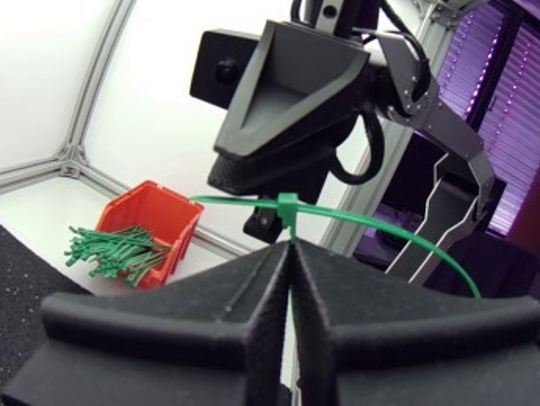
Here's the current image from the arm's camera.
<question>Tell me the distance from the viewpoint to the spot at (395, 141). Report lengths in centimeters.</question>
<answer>The camera is 75.1 centimeters from the spot at (395, 141).</answer>
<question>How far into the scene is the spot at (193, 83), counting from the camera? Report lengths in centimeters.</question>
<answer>Its depth is about 20.1 centimeters.</answer>
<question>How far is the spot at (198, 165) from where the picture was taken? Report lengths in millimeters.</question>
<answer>The depth is 843 millimeters.</answer>
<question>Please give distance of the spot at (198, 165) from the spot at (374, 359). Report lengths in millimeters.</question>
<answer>That's roughly 832 millimeters.</answer>
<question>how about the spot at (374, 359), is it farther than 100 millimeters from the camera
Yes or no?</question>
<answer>No</answer>
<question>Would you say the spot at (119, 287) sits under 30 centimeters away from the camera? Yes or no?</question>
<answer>No</answer>
